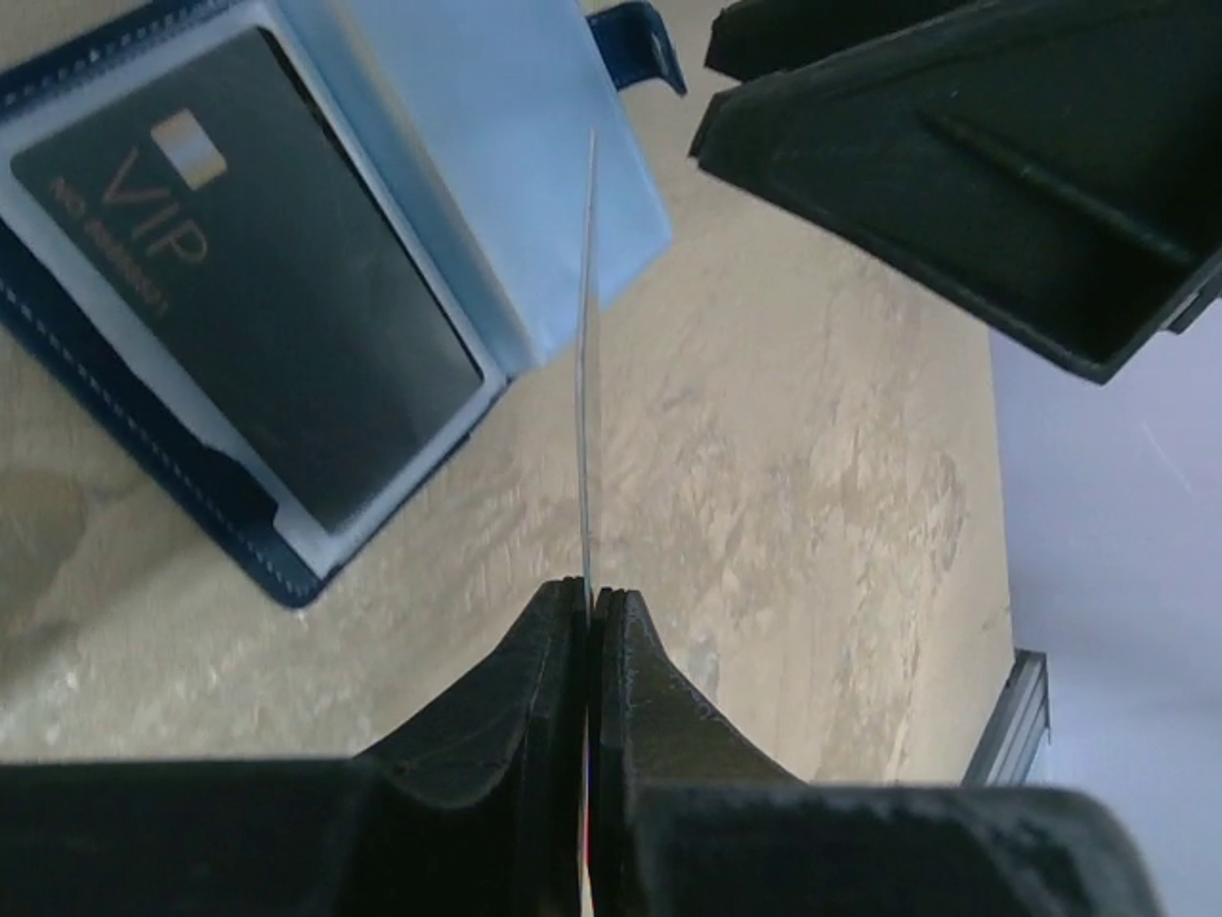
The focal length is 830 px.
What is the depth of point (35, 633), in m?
0.140
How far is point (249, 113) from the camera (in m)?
0.150
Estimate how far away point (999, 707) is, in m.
0.625
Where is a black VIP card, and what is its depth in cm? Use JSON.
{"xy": [201, 190], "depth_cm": 14.5}
